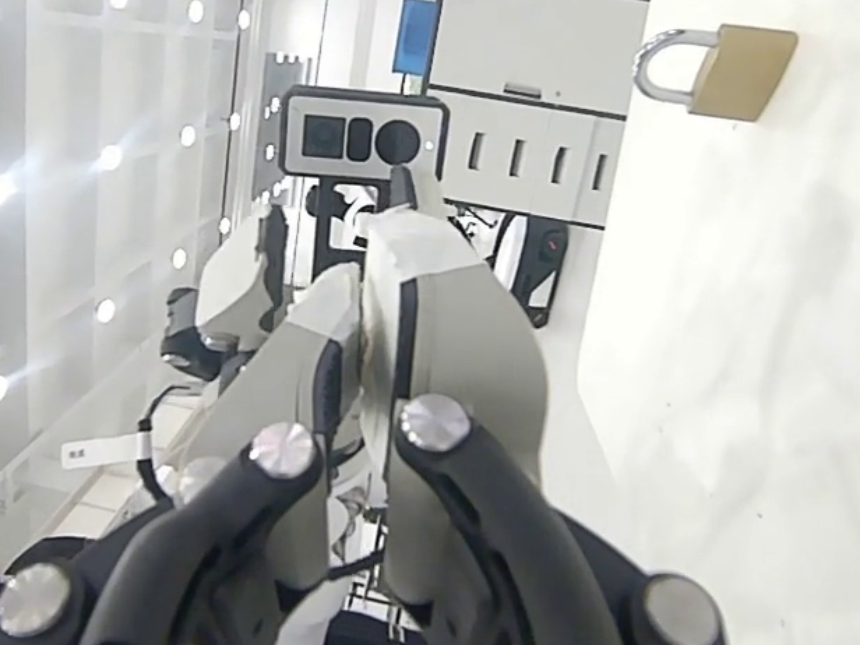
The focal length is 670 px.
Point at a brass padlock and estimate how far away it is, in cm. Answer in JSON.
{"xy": [743, 66], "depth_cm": 28.9}
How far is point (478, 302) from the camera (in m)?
0.102
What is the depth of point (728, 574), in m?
0.269
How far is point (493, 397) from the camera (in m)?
0.098
